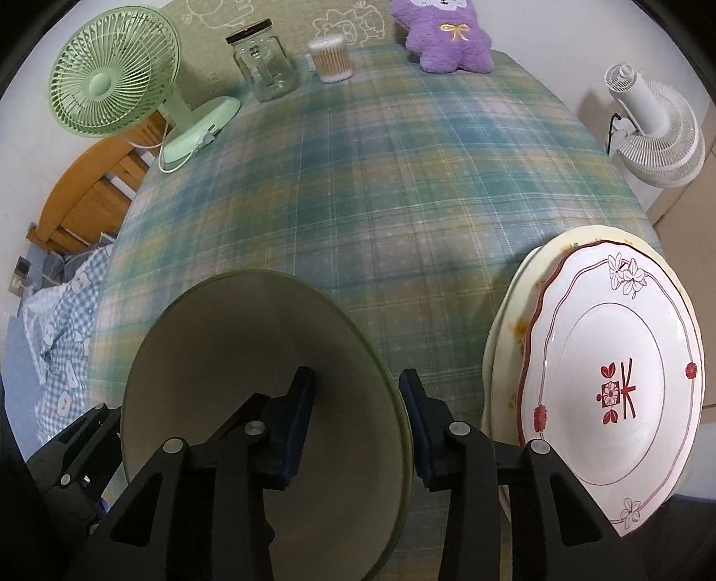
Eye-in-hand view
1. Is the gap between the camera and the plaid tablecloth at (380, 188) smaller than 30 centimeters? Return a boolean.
True
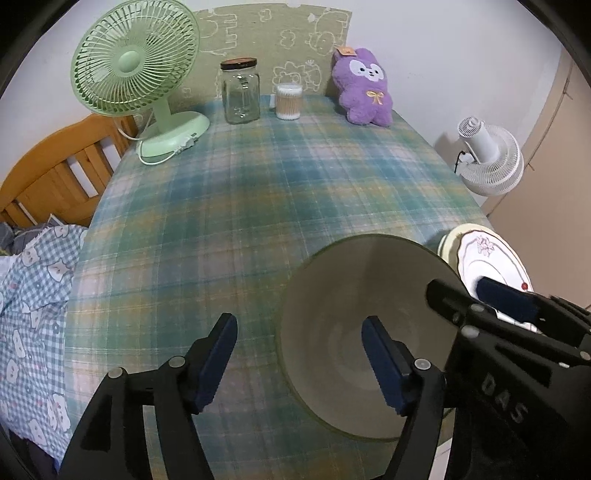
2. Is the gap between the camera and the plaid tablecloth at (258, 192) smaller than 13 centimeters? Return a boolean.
False
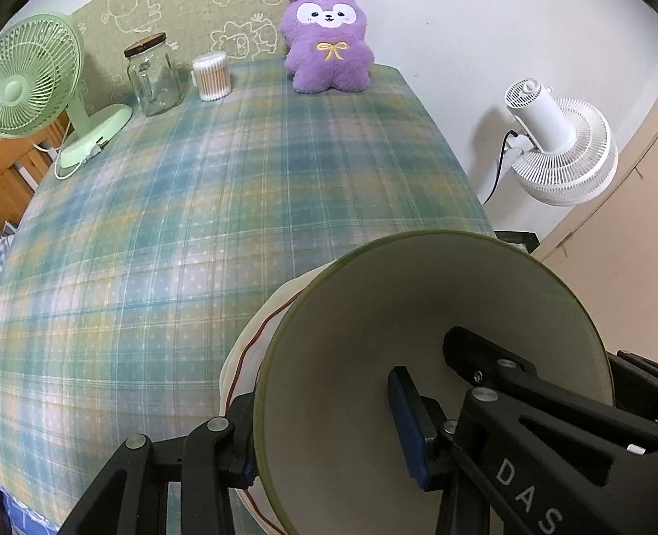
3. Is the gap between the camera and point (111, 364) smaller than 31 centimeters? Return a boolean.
True
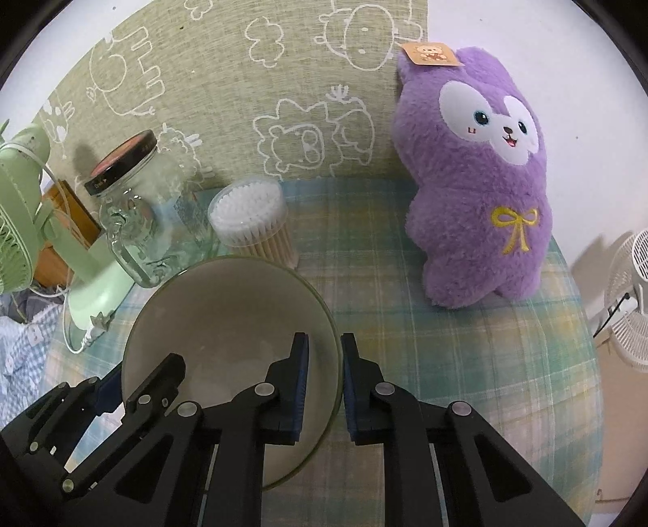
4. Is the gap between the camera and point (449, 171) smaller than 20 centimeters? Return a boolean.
True
